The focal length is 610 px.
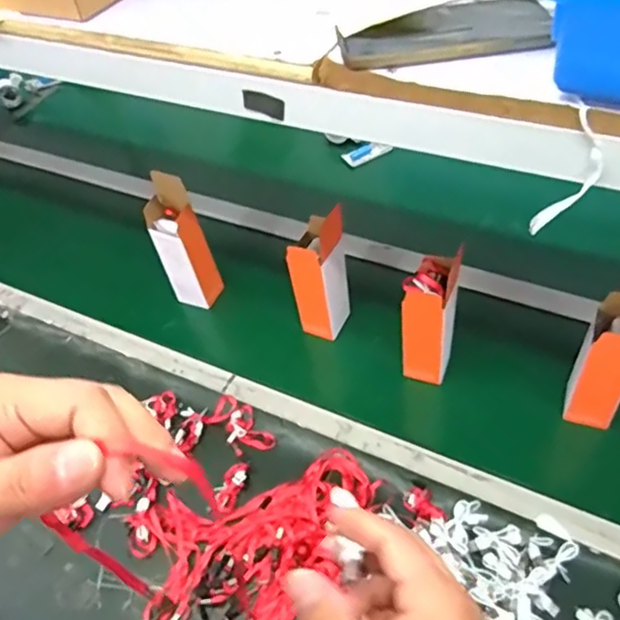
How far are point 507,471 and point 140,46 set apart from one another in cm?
77.0

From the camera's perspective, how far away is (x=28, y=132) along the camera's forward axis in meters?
1.653

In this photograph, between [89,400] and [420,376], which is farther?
[420,376]

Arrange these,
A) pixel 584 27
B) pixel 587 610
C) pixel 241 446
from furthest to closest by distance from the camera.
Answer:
1. pixel 241 446
2. pixel 587 610
3. pixel 584 27

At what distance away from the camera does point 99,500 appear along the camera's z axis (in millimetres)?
839

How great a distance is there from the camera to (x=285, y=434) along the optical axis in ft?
2.865

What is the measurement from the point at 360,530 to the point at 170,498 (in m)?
0.549

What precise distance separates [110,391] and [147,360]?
75.3 cm

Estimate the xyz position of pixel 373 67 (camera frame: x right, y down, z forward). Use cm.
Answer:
(4.7, -18.0, 44.9)

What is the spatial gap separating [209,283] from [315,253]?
0.257m

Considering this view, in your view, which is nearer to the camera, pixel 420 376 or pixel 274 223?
pixel 420 376

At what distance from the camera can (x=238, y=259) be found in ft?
3.644

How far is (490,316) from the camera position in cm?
91.5

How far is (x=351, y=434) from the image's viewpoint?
0.866 meters

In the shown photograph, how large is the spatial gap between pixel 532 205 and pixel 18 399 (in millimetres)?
952

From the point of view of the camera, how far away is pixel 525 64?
43.2 centimetres

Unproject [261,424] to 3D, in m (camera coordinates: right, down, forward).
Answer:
(-0.072, 0.170, 0.898)

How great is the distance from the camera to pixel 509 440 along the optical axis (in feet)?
3.023

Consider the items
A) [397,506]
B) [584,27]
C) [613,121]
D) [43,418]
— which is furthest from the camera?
[397,506]

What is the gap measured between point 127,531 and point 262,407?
9.77 inches

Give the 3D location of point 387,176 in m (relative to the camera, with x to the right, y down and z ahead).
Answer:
(0.165, -0.282, 1.276)

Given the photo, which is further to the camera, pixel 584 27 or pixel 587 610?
pixel 587 610

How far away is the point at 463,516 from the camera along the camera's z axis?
75.8 centimetres
